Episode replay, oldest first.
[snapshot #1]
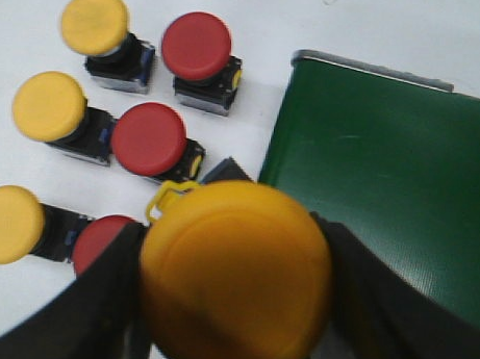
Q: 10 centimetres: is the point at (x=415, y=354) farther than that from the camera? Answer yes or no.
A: No.
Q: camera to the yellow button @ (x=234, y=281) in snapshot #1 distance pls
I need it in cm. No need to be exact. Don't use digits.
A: Ten centimetres.
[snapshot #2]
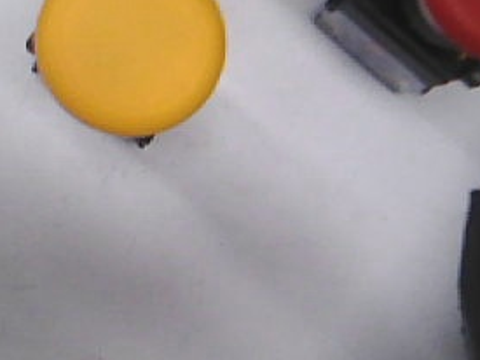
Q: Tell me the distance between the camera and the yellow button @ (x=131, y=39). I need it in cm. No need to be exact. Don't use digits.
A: Seventeen centimetres.
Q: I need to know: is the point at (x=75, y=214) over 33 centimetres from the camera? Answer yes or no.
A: No.
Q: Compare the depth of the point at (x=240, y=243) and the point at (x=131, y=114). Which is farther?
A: The point at (x=240, y=243).
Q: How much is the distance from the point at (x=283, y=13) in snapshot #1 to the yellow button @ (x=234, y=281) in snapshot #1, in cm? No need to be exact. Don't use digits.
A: Twenty-eight centimetres.
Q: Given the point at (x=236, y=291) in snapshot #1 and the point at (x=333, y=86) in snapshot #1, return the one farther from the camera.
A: The point at (x=333, y=86) in snapshot #1.
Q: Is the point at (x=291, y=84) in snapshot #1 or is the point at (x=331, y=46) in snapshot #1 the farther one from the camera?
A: The point at (x=331, y=46) in snapshot #1.
